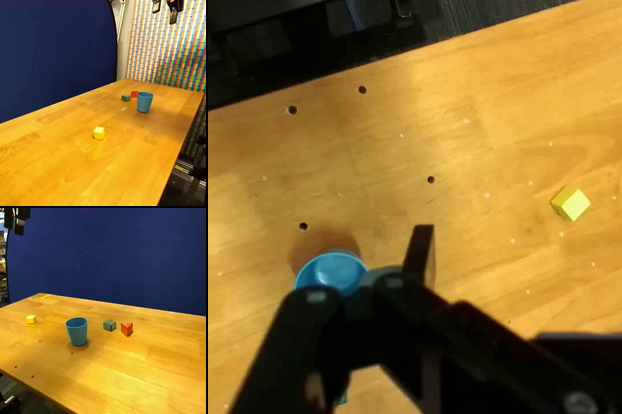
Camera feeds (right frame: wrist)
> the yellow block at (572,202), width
about 4.3 cm
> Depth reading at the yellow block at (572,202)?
about 55.9 cm
